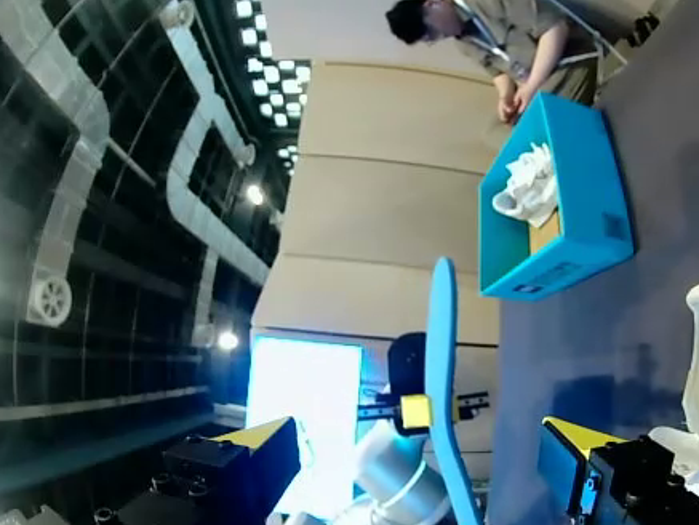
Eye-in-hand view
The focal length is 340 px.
Which is farther away in this picture, the point at x=656, y=288 or the point at x=381, y=76? -> It would be the point at x=381, y=76.
Identify the one closer to the camera: the point at x=210, y=143 or the point at x=555, y=311. -> The point at x=555, y=311 is closer to the camera.
quick q: the point at x=304, y=429 farther from cam than the point at x=363, y=194? Reply YES or NO. -> NO
I need the actual distance from the point at x=555, y=311 to the point at x=283, y=116, not the on-screen one. -> Just about 18.7 feet.
Looking at this photo, what's the depth of the point at x=283, y=116? -> I'd say 17.7 feet.
